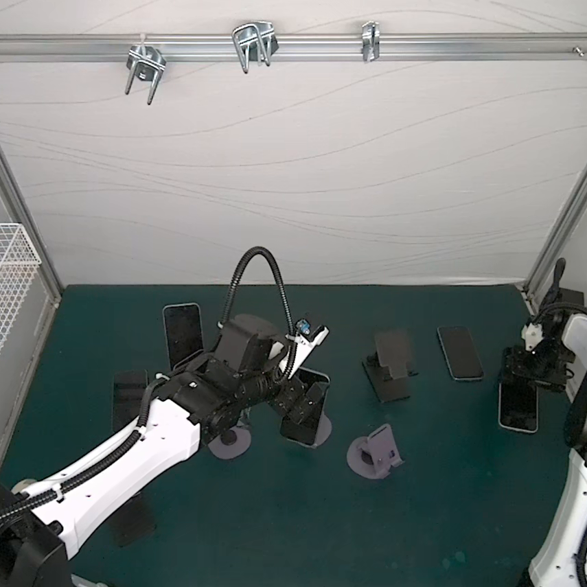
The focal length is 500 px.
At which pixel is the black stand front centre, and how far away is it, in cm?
(136, 519), 87.3 cm
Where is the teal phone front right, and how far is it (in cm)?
(461, 350), 111.9 cm
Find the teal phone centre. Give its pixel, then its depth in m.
(295, 423), 0.732 m
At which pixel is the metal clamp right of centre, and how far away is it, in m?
(370, 47), 0.797 m
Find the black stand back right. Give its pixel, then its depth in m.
(388, 373), 0.995 m
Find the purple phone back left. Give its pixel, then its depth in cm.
(181, 320), 97.9 cm
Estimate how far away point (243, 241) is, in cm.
116.4
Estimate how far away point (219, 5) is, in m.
0.792
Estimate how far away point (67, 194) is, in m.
1.053
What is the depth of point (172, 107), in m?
0.910
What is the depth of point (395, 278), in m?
1.224
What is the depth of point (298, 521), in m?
0.886
